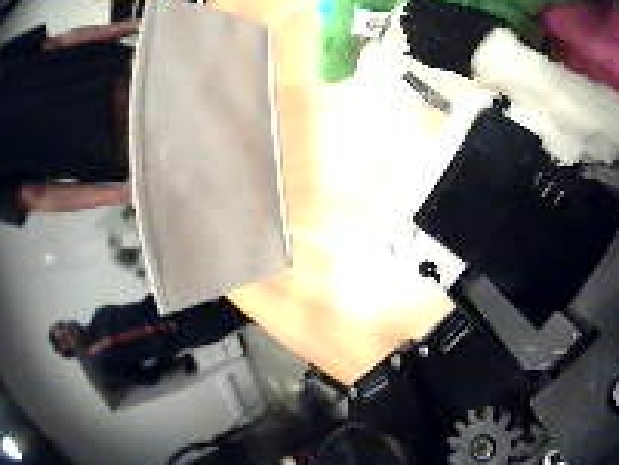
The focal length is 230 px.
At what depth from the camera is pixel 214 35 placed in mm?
191

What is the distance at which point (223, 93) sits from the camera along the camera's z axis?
0.22 meters

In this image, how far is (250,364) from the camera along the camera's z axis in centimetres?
345.9

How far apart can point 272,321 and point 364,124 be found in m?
0.37

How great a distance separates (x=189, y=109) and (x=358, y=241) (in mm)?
210

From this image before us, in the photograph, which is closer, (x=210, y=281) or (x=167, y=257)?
(x=167, y=257)

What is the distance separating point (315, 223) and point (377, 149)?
11.1 centimetres

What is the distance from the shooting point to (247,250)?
0.873 ft

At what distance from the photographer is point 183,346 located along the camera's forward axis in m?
1.25

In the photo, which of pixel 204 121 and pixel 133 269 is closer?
pixel 204 121

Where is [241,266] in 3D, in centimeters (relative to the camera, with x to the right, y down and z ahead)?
(-7.5, 3.9, 26.3)

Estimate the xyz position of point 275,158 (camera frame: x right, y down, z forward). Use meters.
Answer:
(-0.042, -0.087, 0.272)

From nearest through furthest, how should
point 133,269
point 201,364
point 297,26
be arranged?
point 297,26
point 133,269
point 201,364

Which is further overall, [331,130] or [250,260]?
[250,260]

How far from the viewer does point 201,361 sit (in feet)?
9.72

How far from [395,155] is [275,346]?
2776 millimetres

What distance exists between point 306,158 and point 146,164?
0.518ft

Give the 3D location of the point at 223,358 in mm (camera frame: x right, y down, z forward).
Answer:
(-1238, 1840, 3158)

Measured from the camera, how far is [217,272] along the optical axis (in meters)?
0.24

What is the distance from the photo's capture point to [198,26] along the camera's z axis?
177 millimetres

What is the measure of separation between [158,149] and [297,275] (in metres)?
0.22

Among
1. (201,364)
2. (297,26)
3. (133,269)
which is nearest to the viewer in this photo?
(297,26)

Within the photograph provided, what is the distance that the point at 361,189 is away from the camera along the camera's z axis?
0.644 feet
